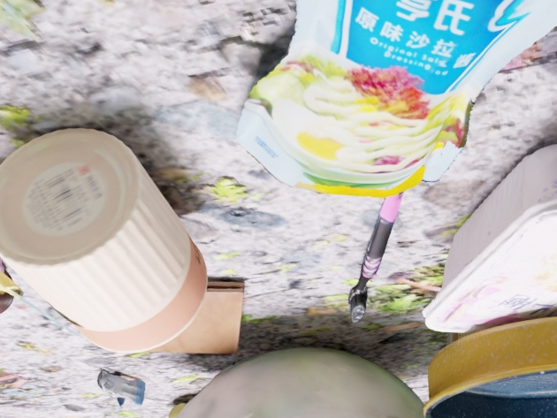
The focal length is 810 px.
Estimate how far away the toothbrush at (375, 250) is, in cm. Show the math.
Edges: (394, 194), (351, 320)
Real span across the view ≈ 8.9 cm
Apparent span = √((394 - 351)² + (320 - 194)²) = 133 px
Depth = focal length · real span / apparent span = 810 · 8.9 / 133 = 54.2 cm
